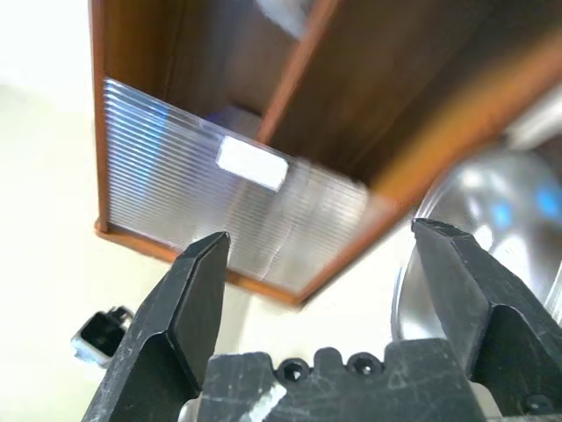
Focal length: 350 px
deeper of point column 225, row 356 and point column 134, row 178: Point column 134, row 178
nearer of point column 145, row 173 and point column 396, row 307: Point column 396, row 307
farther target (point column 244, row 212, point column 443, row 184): Point column 244, row 212
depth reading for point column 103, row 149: 399 millimeters
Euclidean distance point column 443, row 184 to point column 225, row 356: 226 millimeters
